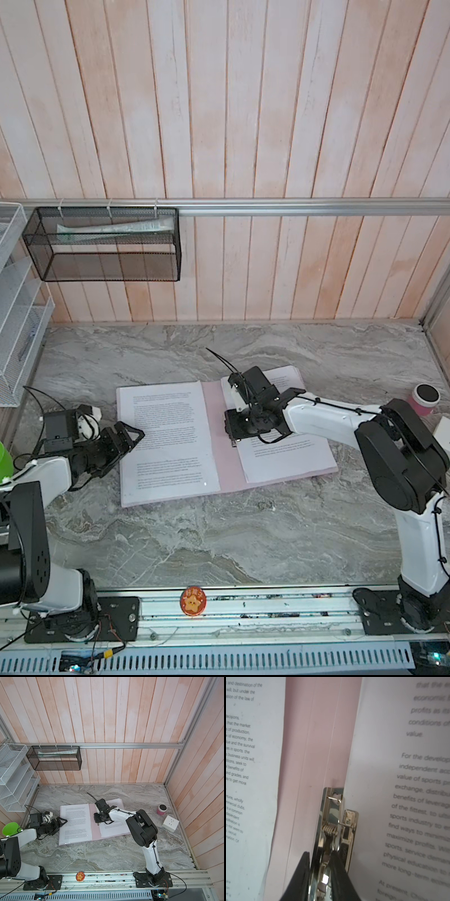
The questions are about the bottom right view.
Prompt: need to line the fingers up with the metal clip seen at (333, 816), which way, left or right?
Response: Right, that's it.

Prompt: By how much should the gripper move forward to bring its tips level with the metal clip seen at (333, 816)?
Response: Around 0.014 m forward.

